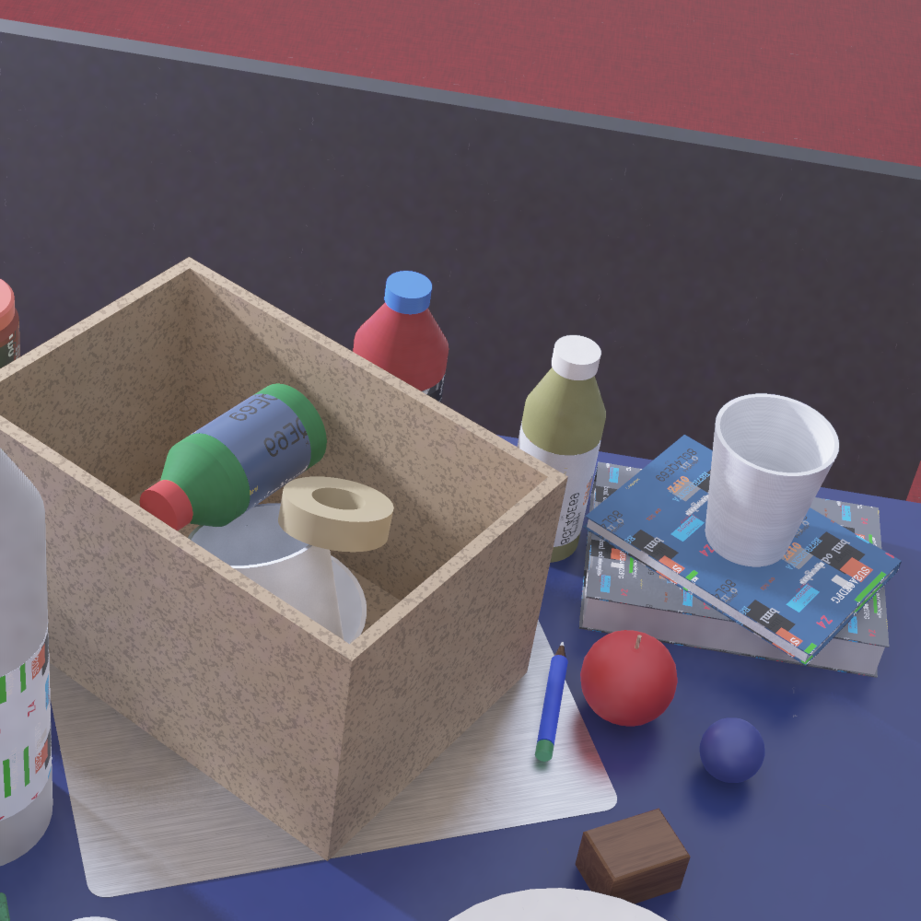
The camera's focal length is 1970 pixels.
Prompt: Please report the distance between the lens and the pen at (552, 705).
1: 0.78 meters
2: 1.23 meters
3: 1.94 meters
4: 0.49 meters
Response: 2

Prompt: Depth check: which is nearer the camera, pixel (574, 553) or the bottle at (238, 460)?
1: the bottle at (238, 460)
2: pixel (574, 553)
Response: 1

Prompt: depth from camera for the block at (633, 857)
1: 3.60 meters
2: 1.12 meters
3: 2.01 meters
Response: 2

